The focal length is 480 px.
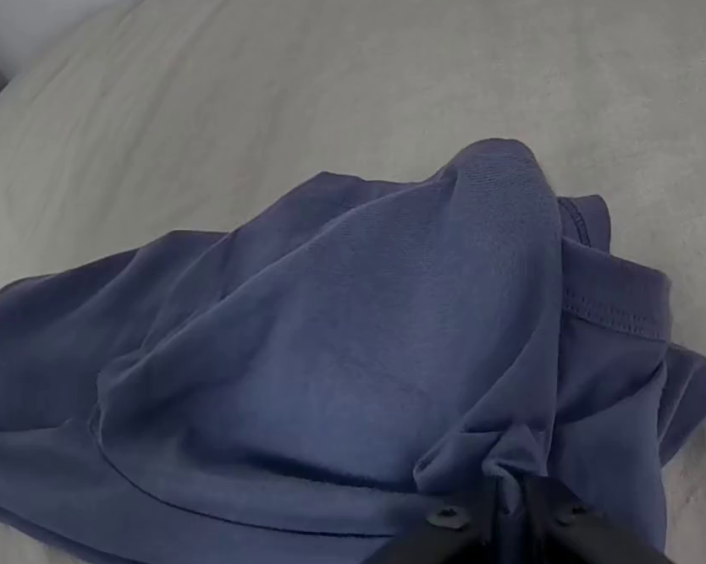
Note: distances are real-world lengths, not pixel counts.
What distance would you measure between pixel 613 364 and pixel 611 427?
1.9 cm

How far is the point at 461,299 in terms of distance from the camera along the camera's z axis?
5.26 inches

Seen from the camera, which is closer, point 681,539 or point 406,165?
point 681,539

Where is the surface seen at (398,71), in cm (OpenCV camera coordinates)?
(2.1, -12.6, 27.3)

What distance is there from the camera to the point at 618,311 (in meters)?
0.125

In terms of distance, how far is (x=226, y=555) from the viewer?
0.163 metres

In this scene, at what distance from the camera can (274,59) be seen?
1.144 ft

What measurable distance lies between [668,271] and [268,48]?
0.341 m

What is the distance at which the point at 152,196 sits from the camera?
320mm

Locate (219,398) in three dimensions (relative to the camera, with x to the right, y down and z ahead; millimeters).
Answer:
(-52, 43, 180)

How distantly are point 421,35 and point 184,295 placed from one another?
0.211m

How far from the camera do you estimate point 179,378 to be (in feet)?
0.616

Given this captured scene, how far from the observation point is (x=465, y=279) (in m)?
0.134

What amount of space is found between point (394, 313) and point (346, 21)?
28.2 cm

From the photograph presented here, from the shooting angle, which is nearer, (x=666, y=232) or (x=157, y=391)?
(x=666, y=232)

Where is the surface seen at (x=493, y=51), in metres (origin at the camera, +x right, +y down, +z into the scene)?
(0.073, -0.134, 0.248)

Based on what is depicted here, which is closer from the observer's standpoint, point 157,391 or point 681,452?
point 681,452

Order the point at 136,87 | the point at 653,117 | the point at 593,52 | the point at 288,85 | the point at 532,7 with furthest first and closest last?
the point at 136,87
the point at 288,85
the point at 532,7
the point at 593,52
the point at 653,117

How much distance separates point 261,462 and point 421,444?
66mm

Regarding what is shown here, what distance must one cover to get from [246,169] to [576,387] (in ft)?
0.746

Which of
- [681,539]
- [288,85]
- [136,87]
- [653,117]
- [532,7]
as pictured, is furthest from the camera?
[136,87]

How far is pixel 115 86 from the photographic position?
501mm

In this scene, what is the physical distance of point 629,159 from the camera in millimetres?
176
